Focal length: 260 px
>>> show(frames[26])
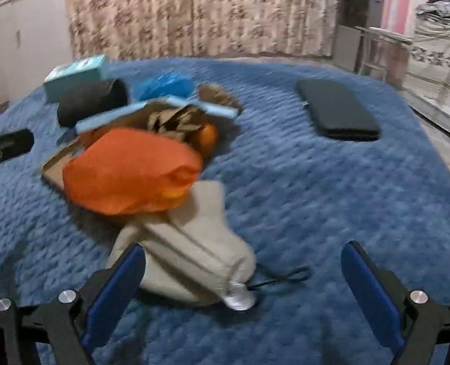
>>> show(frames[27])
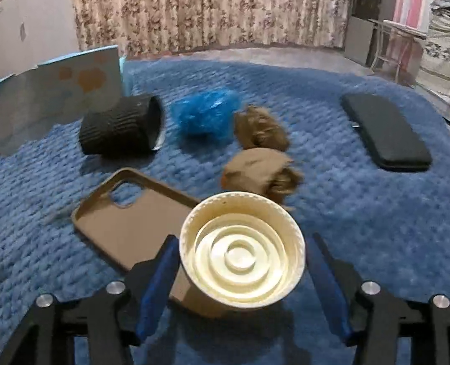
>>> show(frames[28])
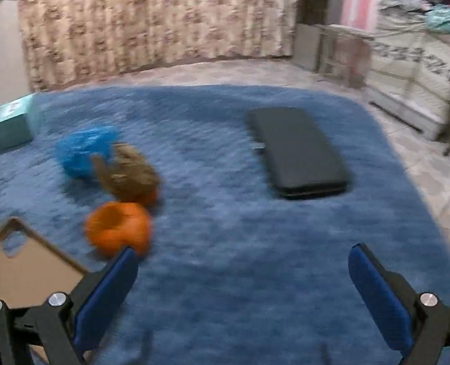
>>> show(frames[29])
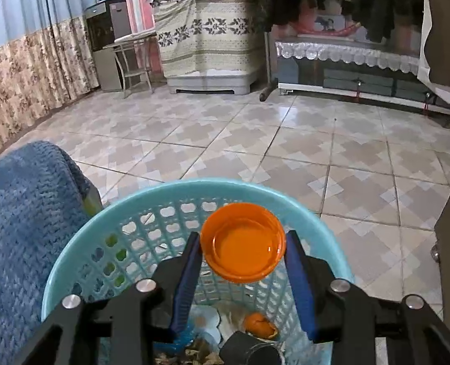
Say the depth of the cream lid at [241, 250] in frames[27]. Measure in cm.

That's 12.4 cm.

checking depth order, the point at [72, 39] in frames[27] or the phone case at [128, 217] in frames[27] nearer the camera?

The phone case at [128, 217] in frames[27], I think.

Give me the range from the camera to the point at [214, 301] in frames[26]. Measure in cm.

I'd say 12.7 cm.

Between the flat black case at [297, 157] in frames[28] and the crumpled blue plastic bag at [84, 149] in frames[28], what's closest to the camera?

Looks like the crumpled blue plastic bag.

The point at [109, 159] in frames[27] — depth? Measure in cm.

I'd estimate 25.4 cm.

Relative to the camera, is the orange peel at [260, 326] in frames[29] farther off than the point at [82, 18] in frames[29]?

no

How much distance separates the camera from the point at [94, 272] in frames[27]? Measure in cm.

About 16.2 cm from the camera.

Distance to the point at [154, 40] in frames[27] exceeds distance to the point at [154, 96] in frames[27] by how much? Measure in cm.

by 176.3 cm

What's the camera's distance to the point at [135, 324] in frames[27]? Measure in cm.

Depth: 6.4 cm.

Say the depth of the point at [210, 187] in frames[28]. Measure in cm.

Maybe 23.5 cm.

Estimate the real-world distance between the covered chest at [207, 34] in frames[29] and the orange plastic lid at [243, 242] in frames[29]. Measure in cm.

roughly 185.8 cm

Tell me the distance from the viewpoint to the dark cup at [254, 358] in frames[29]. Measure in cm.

That's 24.4 cm.

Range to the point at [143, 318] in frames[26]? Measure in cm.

Around 12.5 cm.

